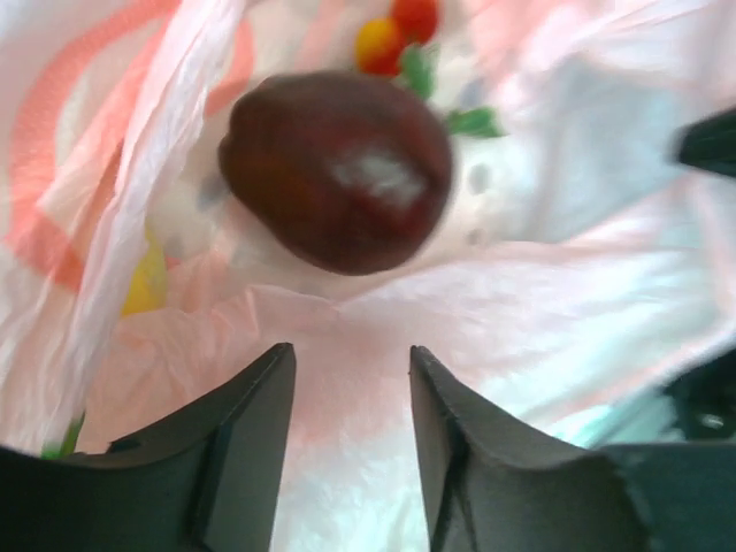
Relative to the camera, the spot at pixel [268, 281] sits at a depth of 8.1 in.
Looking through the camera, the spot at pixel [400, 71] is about 7.8 in away.
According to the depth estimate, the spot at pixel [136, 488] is 1.9 in from the camera.
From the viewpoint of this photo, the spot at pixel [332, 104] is 5.8 in away.
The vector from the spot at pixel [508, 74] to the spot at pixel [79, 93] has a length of 7.7 in.
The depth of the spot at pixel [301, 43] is 7.7 in.
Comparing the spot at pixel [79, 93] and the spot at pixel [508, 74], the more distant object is the spot at pixel [508, 74].
